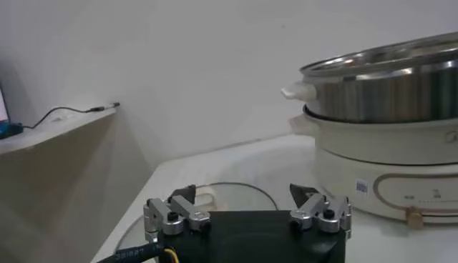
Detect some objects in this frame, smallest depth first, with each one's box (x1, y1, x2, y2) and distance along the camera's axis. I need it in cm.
stainless steel steamer pot: [282, 33, 458, 124]; 24.8 cm
white electric cooker: [282, 33, 458, 227]; 27.7 cm
white wall shelf: [0, 109, 116, 154]; 56.7 cm

